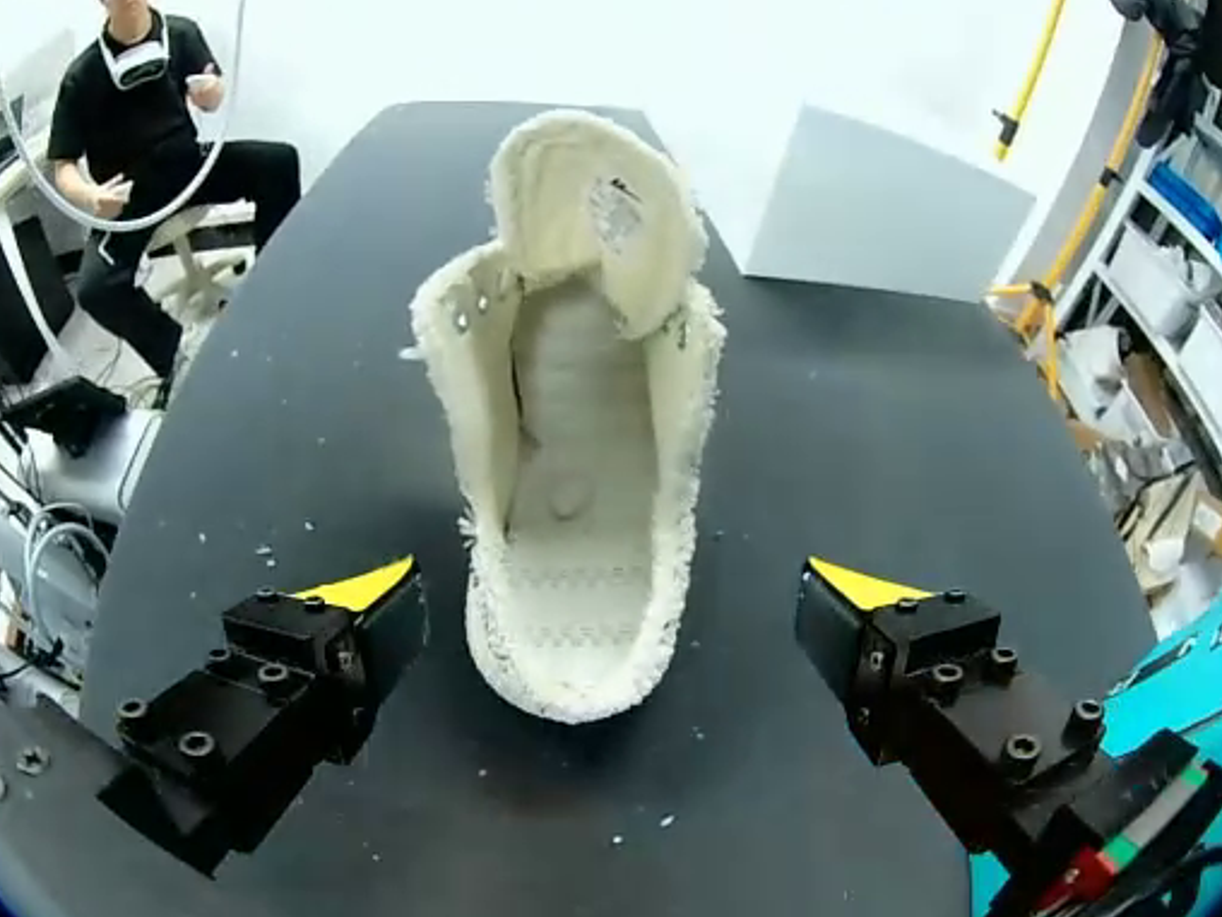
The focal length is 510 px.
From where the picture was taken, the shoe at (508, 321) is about 21.3 cm away.
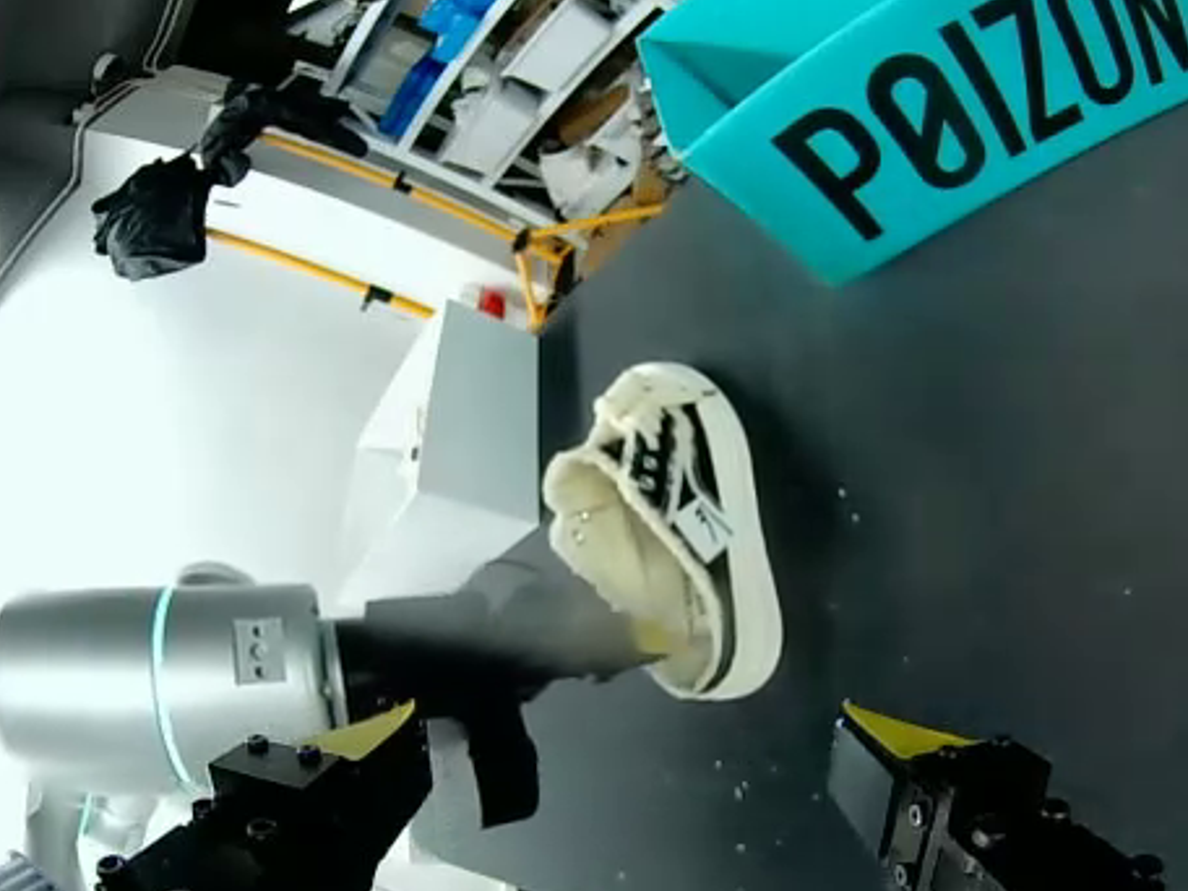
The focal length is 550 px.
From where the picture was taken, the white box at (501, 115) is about 163.5 cm away.
